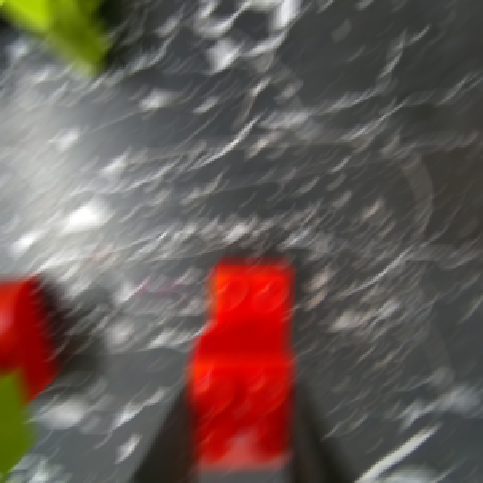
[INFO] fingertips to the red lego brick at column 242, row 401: 16 mm
